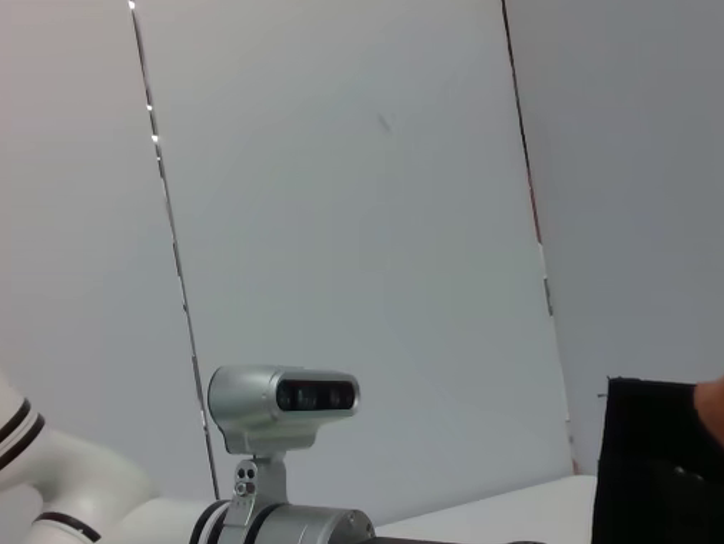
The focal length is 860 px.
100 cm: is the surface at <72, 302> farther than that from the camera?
Nope
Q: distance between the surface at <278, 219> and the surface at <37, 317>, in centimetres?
25.2 cm
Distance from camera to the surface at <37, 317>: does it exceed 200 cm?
Nope
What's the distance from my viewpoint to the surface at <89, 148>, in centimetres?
85.6 cm
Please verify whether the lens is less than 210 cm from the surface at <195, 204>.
Yep
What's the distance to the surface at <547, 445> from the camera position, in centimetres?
100.9 cm
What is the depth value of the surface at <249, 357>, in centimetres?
90.2 cm
